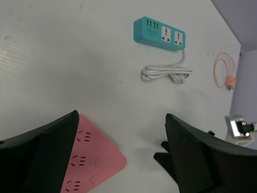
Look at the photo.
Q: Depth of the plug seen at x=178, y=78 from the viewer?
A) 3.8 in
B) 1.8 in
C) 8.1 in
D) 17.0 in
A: D
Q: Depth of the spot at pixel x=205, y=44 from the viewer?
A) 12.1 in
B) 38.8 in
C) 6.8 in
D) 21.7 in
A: D
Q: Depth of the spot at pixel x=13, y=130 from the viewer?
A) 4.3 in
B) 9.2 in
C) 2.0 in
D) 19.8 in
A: B
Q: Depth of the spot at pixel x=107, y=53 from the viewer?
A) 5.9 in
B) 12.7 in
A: B
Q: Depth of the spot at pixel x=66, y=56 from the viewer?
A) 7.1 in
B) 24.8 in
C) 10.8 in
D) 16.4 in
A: C
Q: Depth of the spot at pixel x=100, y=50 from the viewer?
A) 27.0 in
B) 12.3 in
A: B
